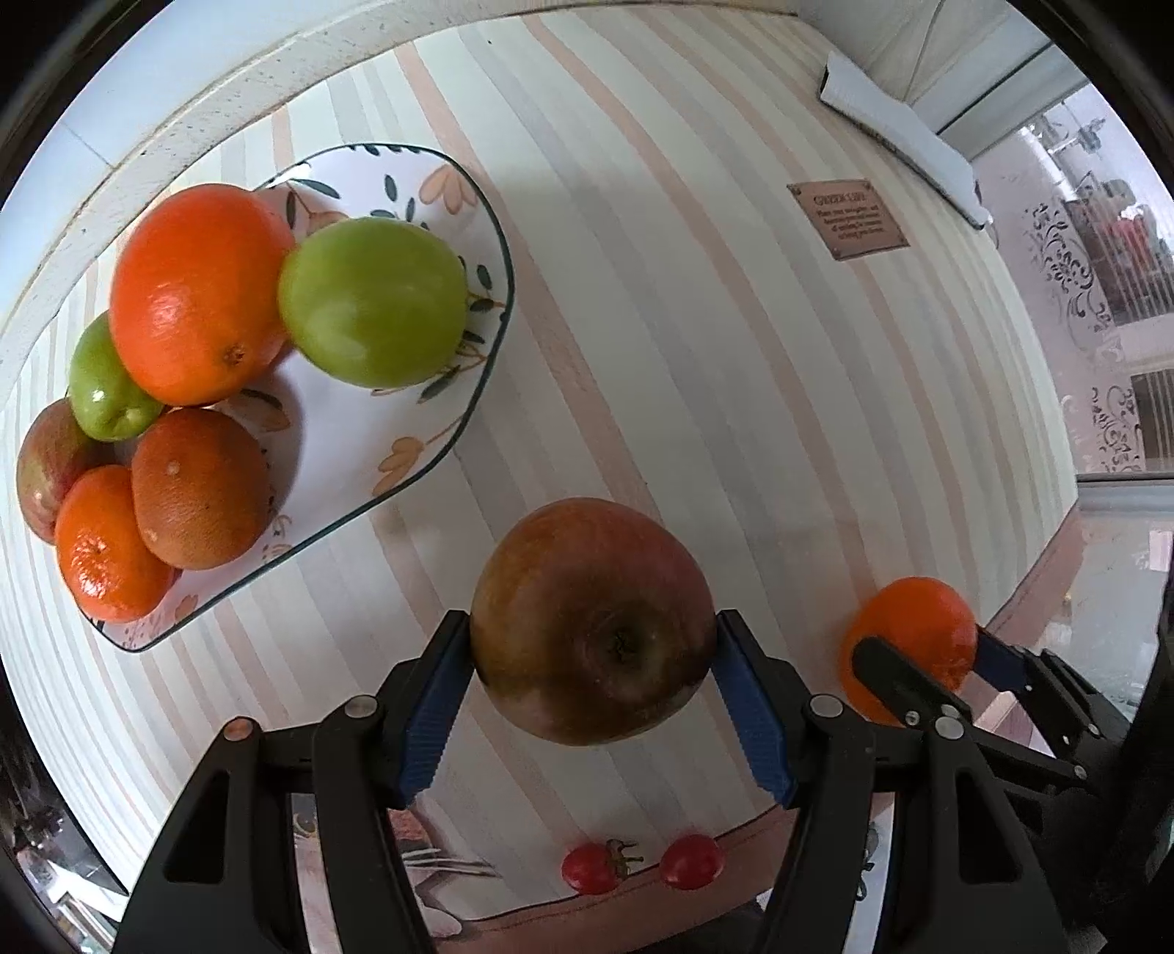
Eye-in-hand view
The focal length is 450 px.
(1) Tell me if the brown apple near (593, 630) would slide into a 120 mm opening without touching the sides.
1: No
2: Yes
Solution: 2: Yes
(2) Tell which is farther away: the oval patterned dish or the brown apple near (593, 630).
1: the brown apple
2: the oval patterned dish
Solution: 2: the oval patterned dish
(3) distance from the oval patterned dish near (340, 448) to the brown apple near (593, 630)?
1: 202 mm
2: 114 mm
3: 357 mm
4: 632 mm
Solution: 2: 114 mm
